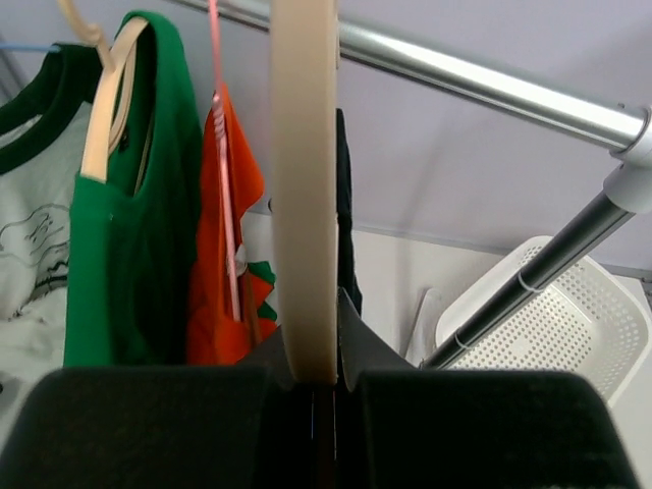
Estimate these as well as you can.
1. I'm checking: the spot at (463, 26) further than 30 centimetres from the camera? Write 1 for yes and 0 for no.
1
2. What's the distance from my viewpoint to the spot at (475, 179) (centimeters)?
64.1
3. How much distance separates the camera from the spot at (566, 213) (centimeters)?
69.0
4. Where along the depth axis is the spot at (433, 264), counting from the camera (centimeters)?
73.6
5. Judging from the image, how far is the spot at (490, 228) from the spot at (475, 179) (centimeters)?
14.0
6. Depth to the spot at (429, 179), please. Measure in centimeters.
65.0
